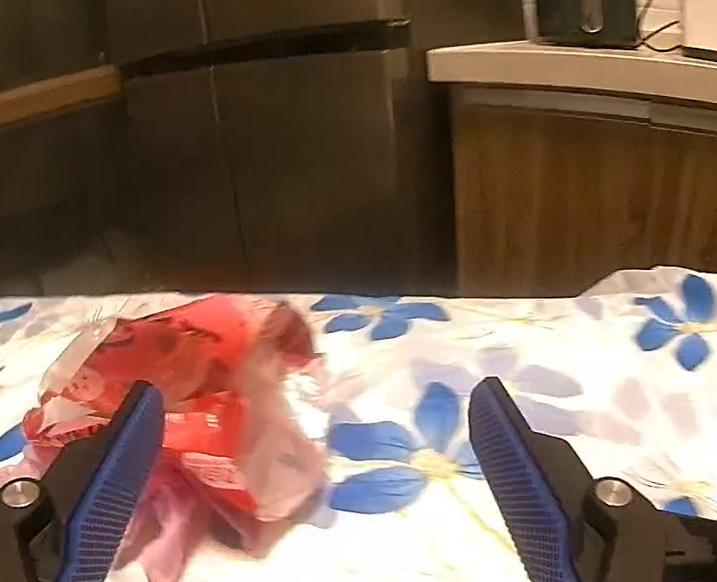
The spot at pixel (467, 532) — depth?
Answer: 19.4 centimeters
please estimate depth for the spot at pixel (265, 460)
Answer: 18.4 centimeters
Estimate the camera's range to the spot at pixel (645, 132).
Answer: 62.2 centimeters
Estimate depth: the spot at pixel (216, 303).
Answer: 18.9 centimeters
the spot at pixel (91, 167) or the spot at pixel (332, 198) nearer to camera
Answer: the spot at pixel (332, 198)
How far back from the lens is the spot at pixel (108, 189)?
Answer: 116.5 centimeters
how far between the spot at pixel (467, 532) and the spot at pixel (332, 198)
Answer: 68.2 centimeters
